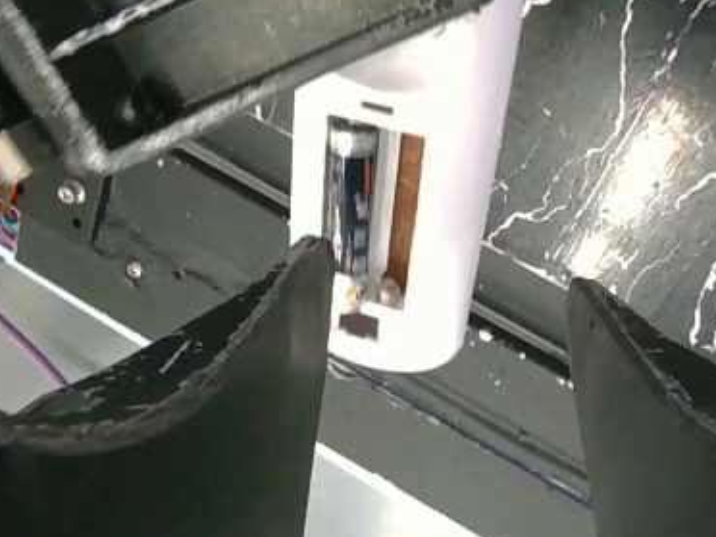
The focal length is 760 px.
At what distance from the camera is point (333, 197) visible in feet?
0.53

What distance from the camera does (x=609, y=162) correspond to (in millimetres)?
314

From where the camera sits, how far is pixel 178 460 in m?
0.07

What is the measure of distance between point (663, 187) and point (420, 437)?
191 mm

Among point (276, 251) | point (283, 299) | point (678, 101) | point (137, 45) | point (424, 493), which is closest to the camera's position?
point (283, 299)

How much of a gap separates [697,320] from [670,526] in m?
0.26

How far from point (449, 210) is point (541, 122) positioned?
18.0 centimetres

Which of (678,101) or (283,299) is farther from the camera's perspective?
(678,101)

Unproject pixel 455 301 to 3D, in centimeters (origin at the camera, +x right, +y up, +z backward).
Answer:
(2.3, -0.7, -17.4)

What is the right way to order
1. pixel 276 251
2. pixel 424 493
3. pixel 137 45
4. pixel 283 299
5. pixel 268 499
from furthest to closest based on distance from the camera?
1. pixel 424 493
2. pixel 276 251
3. pixel 137 45
4. pixel 283 299
5. pixel 268 499

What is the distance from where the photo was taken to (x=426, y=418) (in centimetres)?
40.9

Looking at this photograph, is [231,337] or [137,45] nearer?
[231,337]

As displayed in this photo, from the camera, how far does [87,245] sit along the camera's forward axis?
45.5 centimetres

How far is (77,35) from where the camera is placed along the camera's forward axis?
14.0 centimetres

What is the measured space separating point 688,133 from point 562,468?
18.8cm

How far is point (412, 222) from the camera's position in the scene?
161mm

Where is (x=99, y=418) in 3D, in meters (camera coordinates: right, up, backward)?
(-0.028, -0.016, -0.087)

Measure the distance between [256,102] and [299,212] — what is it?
0.118 feet

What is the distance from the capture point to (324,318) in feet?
0.49

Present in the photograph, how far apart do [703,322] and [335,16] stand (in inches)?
10.31

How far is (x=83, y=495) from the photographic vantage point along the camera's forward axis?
1.94 inches

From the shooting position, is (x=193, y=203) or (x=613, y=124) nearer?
(x=613, y=124)

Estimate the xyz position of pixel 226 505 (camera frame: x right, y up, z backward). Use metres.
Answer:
(-0.014, -0.025, -0.085)
